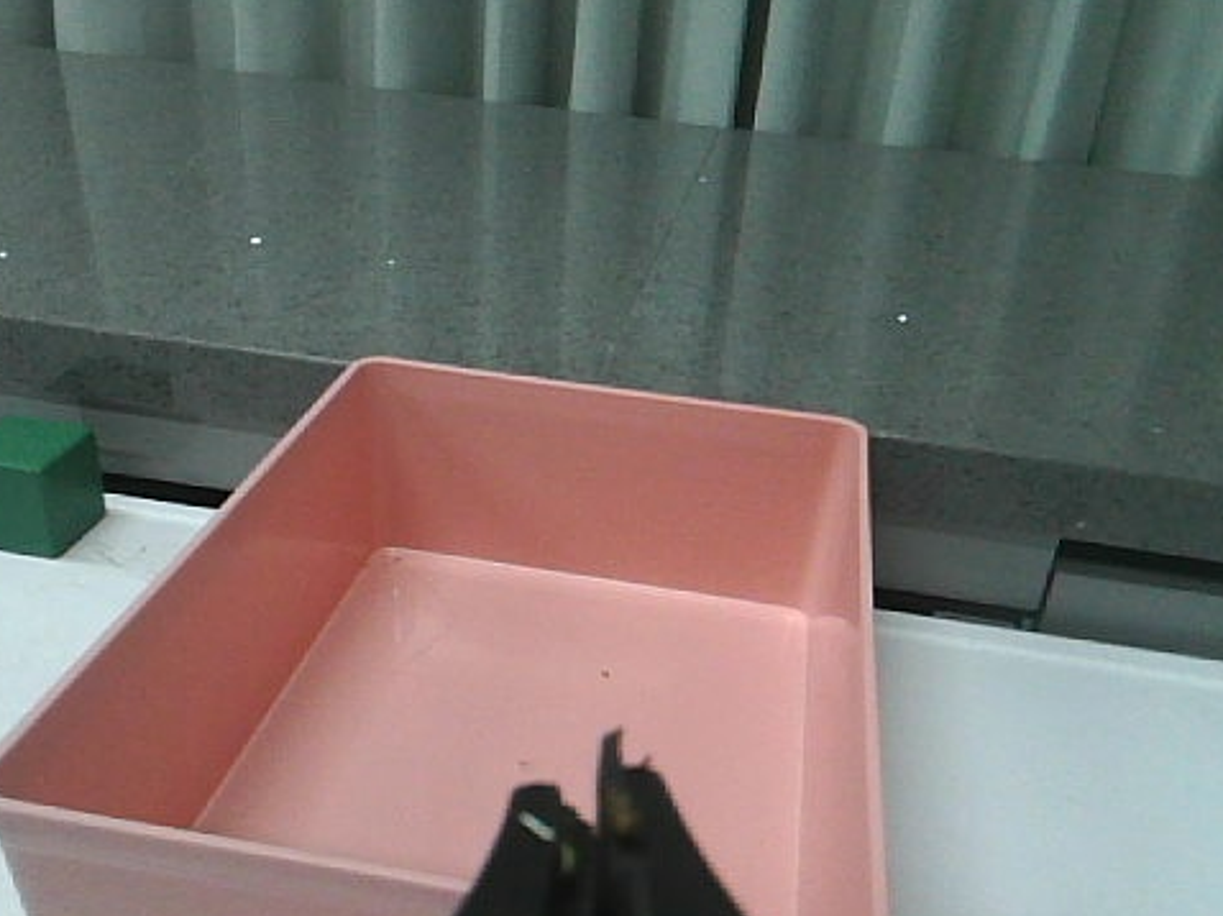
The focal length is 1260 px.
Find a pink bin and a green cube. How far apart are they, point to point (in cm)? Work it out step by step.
Pink bin: pixel (477, 571), depth ≈ 61.3 cm
Green cube: pixel (26, 477), depth ≈ 59.0 cm
Gap in the image plane ≈ 21.2 cm
Depth gap = 61.3 - 59.0 = 2.3 cm
Total distance = √(gap in the image plane² + depth gap²) = √(21.2² + 2.3²) = 21.3 cm
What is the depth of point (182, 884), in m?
0.325
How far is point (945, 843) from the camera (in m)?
0.479
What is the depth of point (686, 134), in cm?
108.0
